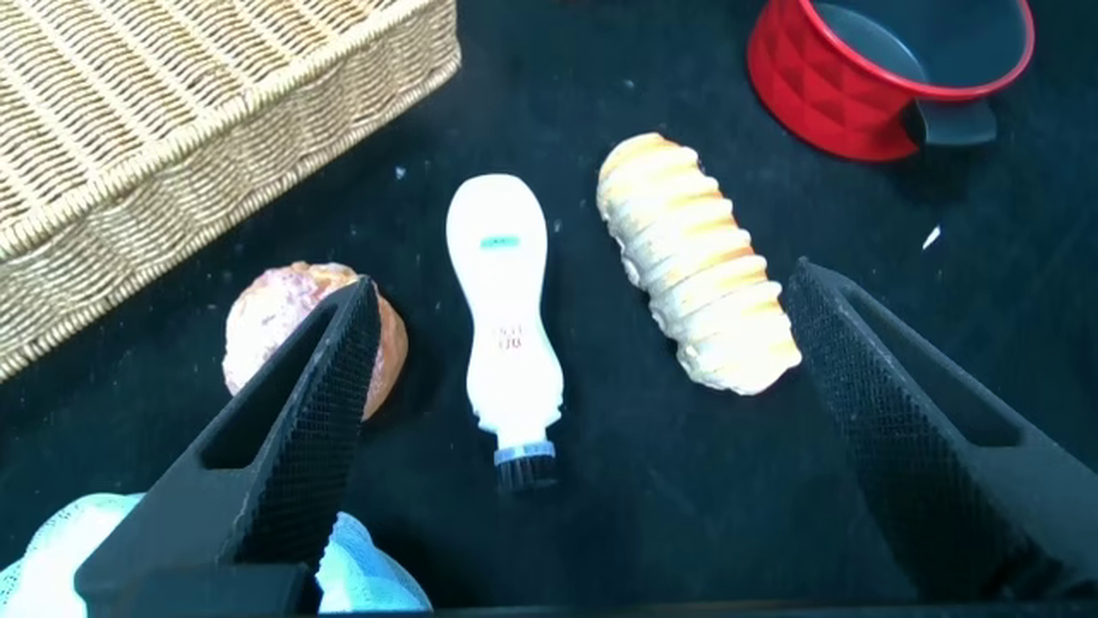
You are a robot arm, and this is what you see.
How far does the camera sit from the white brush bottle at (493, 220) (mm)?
263 millimeters
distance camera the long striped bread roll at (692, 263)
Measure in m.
0.267 meters
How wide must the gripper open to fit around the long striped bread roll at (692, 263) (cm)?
5.7 centimeters
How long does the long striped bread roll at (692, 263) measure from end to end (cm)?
14.5 centimeters
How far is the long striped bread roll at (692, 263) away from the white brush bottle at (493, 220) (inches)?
3.8 inches
